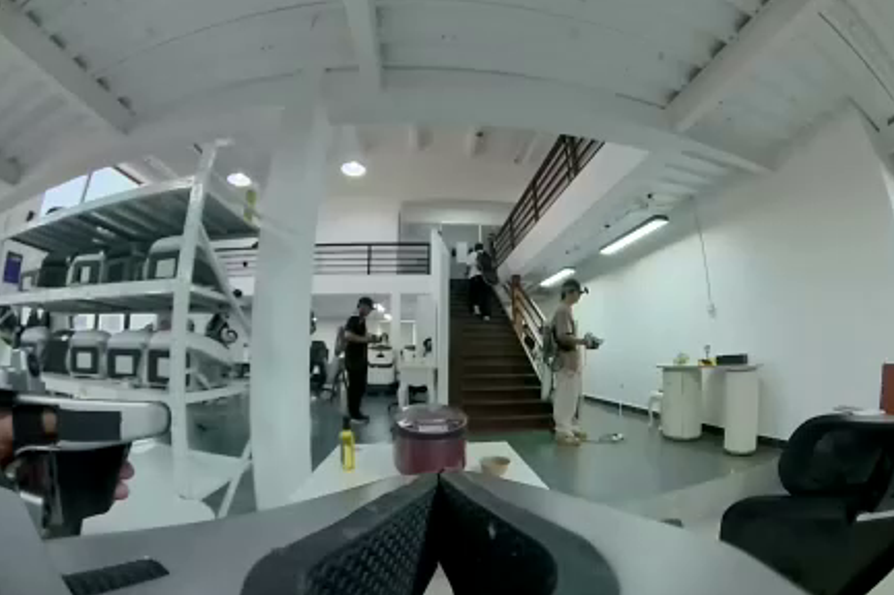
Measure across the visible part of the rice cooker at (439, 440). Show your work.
Real span ≈ 22.6 cm
Edges: (393, 440), (465, 440)
Span in pixels = 465 - 393 = 72 px
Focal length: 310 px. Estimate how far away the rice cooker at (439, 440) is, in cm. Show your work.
Depth = focal length · real span / span in pixels = 310 · 22.6 / 72 = 97.3 cm
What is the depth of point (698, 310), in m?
2.837
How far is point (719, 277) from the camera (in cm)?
253.7
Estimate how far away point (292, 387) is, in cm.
144.3
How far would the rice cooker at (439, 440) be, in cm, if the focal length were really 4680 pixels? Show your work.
Depth = focal length · real span / span in pixels = 4680 · 22.6 / 72 = 1469.0 cm
